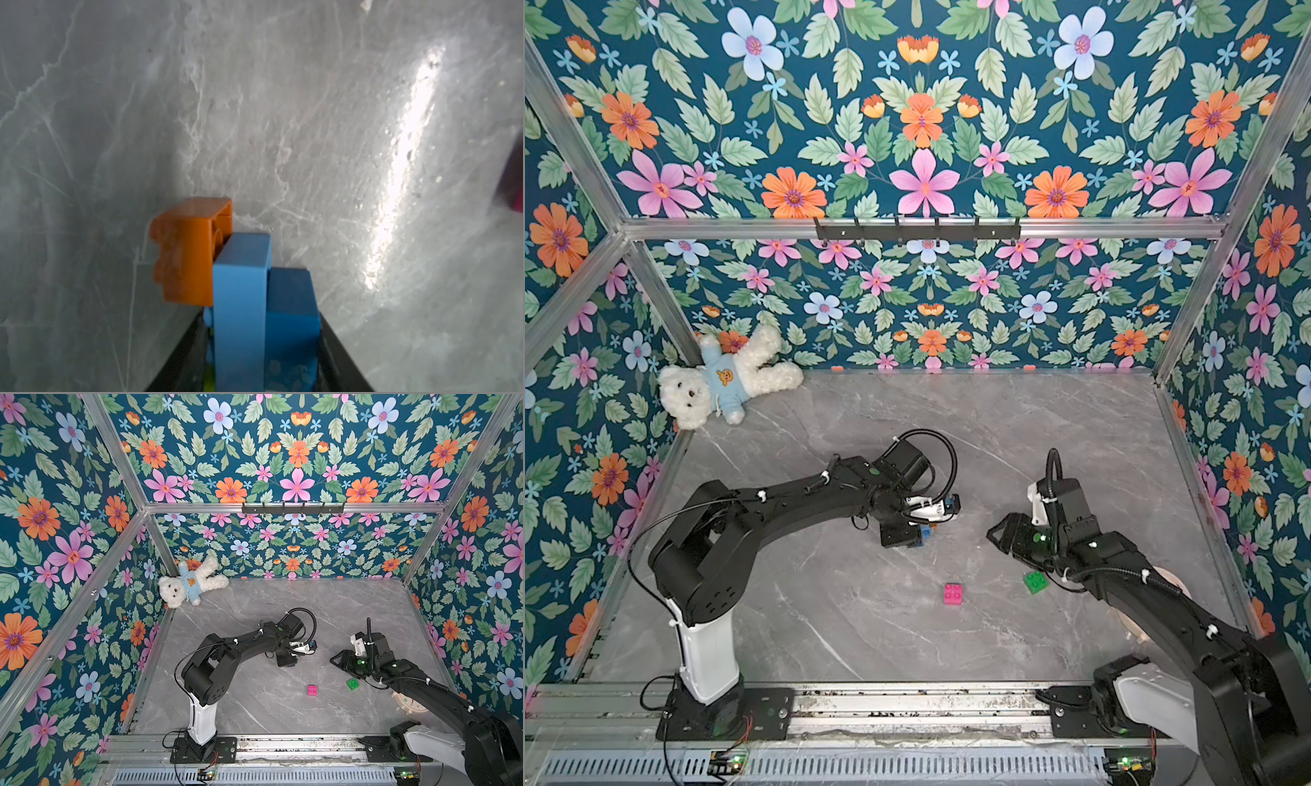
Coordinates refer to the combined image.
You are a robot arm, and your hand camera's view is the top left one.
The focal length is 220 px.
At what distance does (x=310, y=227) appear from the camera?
0.103 metres

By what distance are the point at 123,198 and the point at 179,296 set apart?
5.7 centimetres

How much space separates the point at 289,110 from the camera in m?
0.095

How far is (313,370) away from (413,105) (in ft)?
0.340

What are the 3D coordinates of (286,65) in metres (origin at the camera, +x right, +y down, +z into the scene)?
(0.010, -0.051, 0.092)

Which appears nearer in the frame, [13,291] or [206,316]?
[206,316]

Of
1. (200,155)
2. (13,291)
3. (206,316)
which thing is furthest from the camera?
(13,291)

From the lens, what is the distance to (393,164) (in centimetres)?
9.5

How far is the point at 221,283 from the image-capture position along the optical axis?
75mm

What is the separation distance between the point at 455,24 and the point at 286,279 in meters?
0.117

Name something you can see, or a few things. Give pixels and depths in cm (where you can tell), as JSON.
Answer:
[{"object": "orange brick", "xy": [187, 250], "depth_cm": 8.1}, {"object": "dark blue brick", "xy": [290, 298]}, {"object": "long light-blue brick", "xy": [242, 306], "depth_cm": 7.5}]

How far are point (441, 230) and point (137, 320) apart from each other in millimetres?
158

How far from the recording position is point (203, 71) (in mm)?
96

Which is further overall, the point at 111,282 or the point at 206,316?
the point at 111,282

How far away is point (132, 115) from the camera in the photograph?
102 mm

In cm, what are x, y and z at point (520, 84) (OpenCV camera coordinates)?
(10.2, -4.1, 8.5)

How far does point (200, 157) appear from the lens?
10.2 cm

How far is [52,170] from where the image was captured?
0.111 meters
